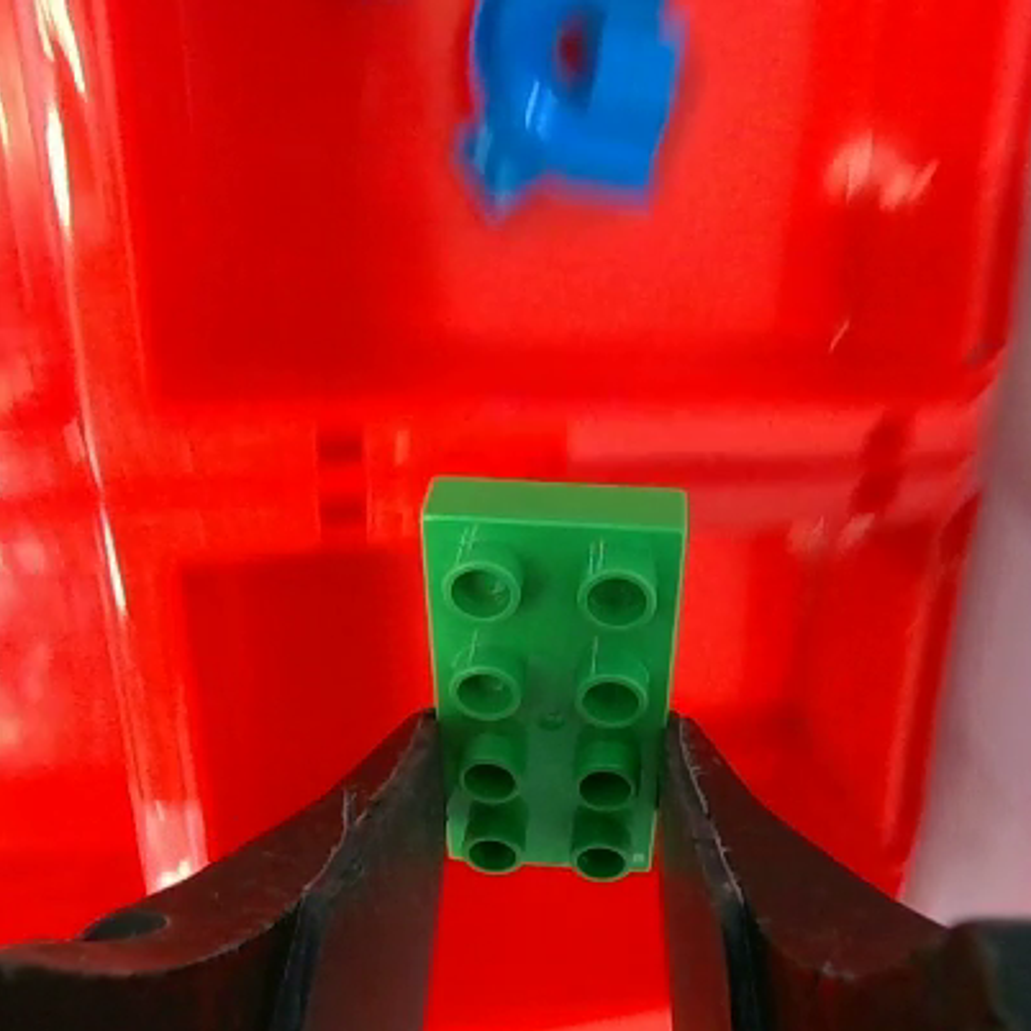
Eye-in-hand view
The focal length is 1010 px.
the depth at the smooth green plastic brick at column 552, row 578? Answer: approx. 12.1 cm
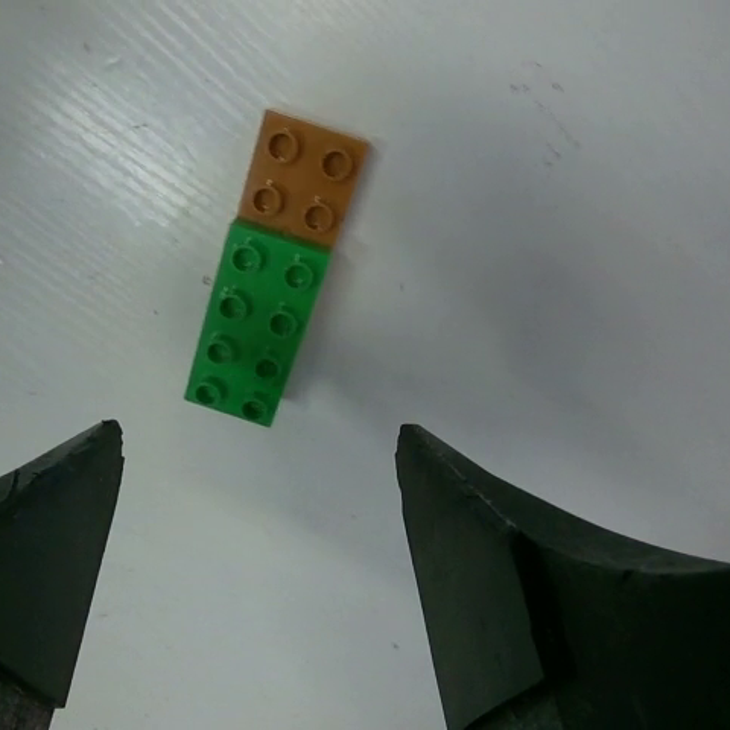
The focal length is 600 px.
the depth at the green brick at column 271, row 272? Answer: approx. 18.0 cm
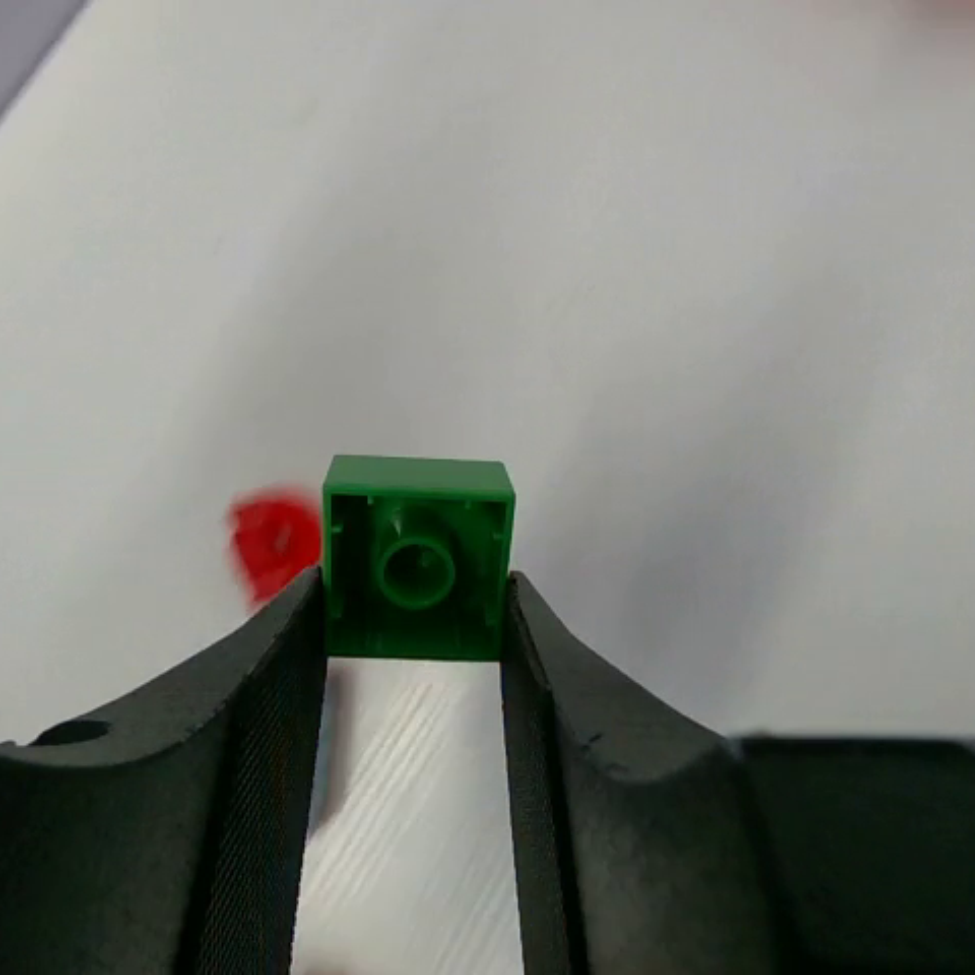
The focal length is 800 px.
the depth at the small green brick at column 415, row 529? Answer: approx. 13.1 cm
